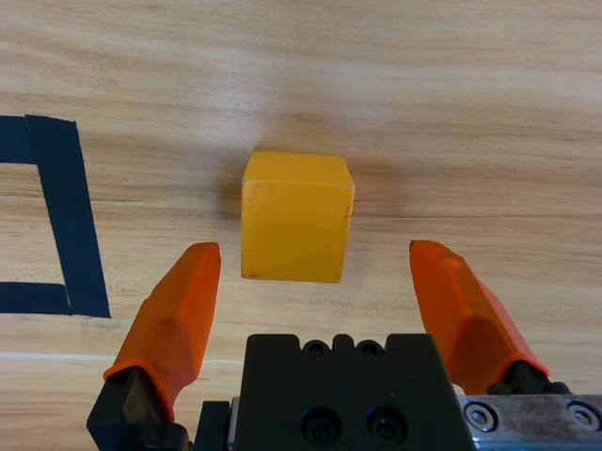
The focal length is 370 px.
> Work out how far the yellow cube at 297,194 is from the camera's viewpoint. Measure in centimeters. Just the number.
12.4
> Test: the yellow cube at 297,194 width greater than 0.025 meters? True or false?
True
